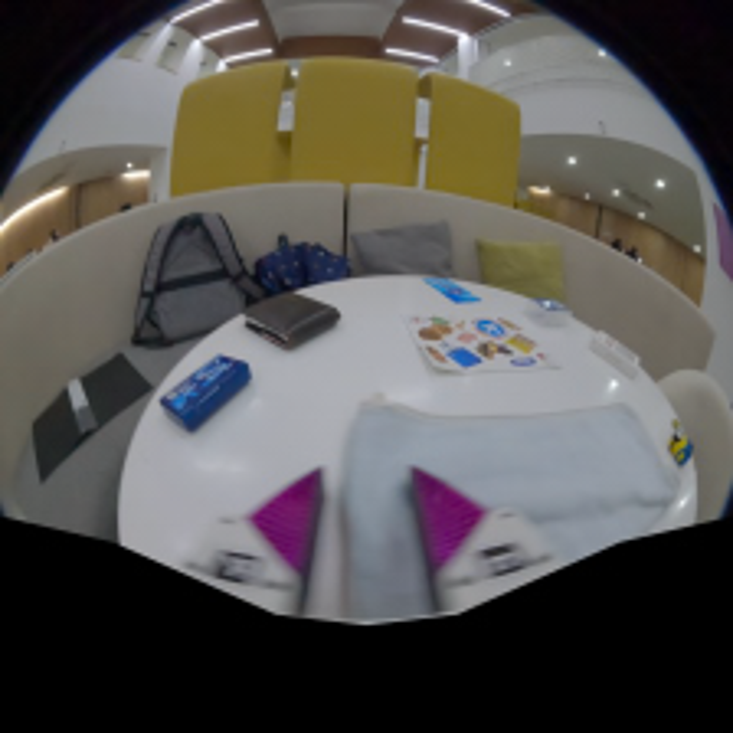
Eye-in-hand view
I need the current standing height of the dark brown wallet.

about 2.6 centimetres

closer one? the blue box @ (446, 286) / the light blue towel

the light blue towel

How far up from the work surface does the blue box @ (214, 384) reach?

about 2.3 centimetres

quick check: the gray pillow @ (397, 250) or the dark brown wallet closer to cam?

the dark brown wallet

